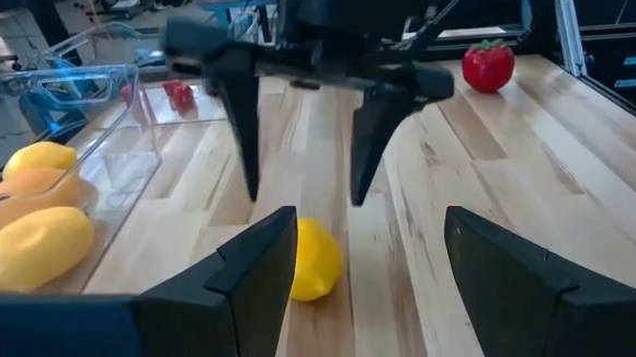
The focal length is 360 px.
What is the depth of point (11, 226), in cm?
25.1
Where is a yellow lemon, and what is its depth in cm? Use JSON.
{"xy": [45, 154], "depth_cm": 33.4}
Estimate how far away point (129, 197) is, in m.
0.350
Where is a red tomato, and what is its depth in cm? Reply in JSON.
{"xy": [488, 60], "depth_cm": 46.6}
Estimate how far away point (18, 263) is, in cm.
24.3
